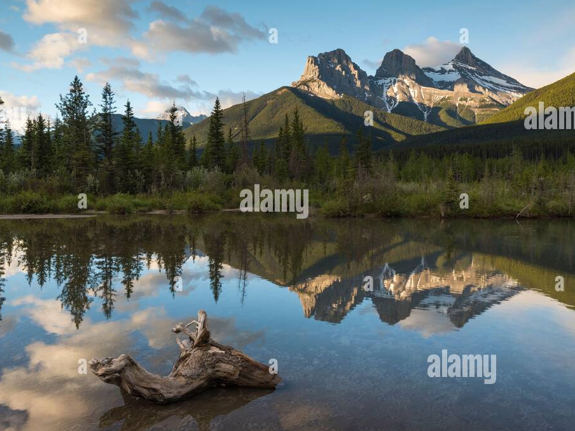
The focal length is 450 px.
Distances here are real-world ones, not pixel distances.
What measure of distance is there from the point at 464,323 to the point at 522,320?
157 centimetres

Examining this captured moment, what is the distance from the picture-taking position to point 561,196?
46.6 meters

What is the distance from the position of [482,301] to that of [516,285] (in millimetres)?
2960

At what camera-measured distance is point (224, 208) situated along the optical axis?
54854 mm

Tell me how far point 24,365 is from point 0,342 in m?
1.55

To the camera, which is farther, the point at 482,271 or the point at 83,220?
the point at 83,220

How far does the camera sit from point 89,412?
5.90m

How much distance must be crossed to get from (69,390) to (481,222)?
40.4 m

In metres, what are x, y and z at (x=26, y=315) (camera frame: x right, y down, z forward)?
(-6.18, 2.37, 10.43)

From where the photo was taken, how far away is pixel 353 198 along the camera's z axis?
46.4 m

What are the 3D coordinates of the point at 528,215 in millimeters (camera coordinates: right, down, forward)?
(23411, 69, 44789)

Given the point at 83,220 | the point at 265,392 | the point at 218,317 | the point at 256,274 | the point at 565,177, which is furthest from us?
the point at 565,177

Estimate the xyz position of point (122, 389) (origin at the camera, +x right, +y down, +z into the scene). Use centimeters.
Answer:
(-248, 262, 661)

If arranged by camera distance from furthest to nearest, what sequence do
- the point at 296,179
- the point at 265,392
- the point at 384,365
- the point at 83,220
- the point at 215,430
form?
the point at 296,179 > the point at 83,220 > the point at 384,365 > the point at 265,392 > the point at 215,430

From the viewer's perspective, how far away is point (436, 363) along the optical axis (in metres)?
8.11

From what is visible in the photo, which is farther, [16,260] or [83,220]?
[83,220]

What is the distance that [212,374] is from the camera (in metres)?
6.78

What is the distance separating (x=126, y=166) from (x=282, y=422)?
5454 cm

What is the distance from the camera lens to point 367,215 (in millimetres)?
46358

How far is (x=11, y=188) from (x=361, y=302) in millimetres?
43279

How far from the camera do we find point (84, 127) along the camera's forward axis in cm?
5689

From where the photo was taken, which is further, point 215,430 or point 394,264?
point 394,264

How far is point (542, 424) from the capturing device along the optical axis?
591 centimetres
